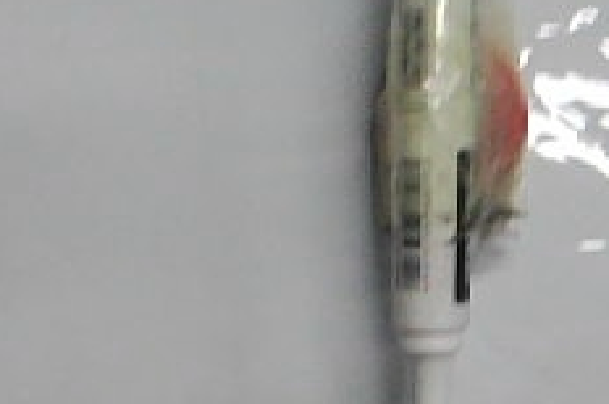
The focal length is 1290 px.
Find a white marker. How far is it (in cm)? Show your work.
Position in the image: (431, 114)
Edge pixels: (384, 107), (479, 107)
Size in pixels = 479 - 384 = 95 px
Actual size: about 1.7 cm
Distance = focal length * actual size / size in pixels = 1290 * 1.7 / 95 = 23.1 cm
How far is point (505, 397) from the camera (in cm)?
26.4
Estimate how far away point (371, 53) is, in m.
0.254
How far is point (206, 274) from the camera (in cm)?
25.9
